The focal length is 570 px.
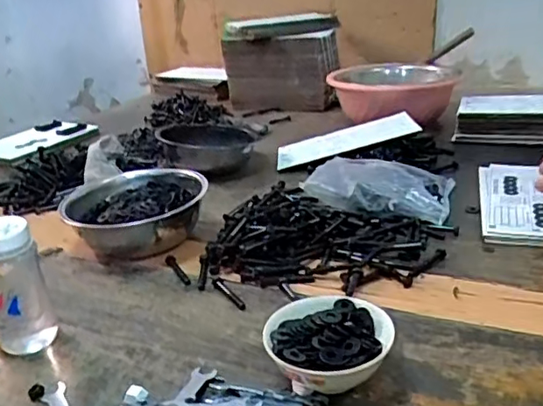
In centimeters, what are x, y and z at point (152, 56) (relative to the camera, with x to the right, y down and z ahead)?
(-56.4, -69.7, 269.8)

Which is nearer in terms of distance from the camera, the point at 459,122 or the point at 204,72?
the point at 459,122

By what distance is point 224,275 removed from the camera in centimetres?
87.7

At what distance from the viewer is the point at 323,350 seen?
603mm

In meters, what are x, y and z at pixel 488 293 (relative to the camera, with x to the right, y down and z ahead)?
(0.298, 0.125, 0.780)

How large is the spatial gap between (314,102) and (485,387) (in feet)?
4.525

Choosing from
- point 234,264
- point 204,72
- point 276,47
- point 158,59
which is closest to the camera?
point 234,264

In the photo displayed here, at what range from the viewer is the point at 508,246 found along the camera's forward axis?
89.9 centimetres

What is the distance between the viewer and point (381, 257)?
87.4 cm

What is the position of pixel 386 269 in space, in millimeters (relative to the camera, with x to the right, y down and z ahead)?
(172, 100, 846)

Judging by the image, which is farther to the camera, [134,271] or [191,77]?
[191,77]

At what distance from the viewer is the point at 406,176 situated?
1087 millimetres

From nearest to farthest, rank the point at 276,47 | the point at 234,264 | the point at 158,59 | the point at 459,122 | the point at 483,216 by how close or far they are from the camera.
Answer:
the point at 234,264, the point at 483,216, the point at 459,122, the point at 276,47, the point at 158,59

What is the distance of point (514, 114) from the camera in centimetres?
144.1

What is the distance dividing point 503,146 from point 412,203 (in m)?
0.596

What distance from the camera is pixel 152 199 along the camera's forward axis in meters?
1.055

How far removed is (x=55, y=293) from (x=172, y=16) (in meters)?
1.859

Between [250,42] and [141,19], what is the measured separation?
2.741 feet

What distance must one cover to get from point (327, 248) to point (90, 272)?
1.275ft

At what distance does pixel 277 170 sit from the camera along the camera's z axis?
1.387m

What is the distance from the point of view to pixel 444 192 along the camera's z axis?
1120 mm

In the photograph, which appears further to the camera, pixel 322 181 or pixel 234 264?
pixel 322 181

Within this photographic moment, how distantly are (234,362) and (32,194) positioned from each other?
30.09 inches
